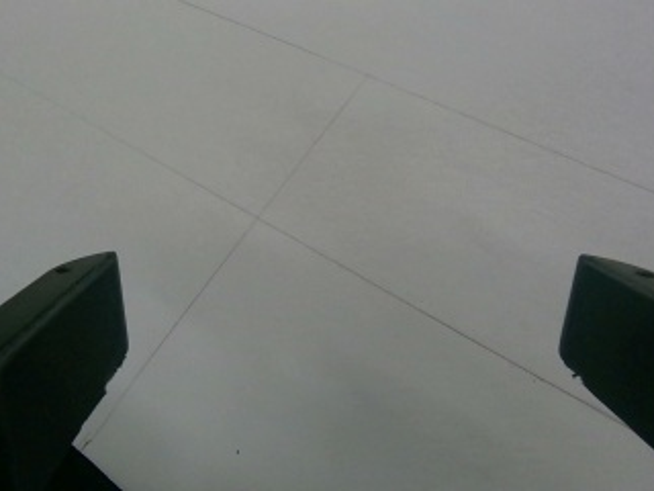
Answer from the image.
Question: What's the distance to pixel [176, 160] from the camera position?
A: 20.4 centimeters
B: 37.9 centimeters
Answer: A

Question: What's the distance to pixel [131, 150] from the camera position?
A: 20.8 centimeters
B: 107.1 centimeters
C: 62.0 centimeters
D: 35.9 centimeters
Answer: A

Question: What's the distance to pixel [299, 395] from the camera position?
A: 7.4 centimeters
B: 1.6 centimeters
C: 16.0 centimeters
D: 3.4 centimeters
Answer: C

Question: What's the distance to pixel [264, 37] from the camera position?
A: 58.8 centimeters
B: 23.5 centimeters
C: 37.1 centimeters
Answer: B

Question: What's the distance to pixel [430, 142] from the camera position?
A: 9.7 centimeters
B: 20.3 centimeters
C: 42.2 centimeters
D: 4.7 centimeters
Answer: B

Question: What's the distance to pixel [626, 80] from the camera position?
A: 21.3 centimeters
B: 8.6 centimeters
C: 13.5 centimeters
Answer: A

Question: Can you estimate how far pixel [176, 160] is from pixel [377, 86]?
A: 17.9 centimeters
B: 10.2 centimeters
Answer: B

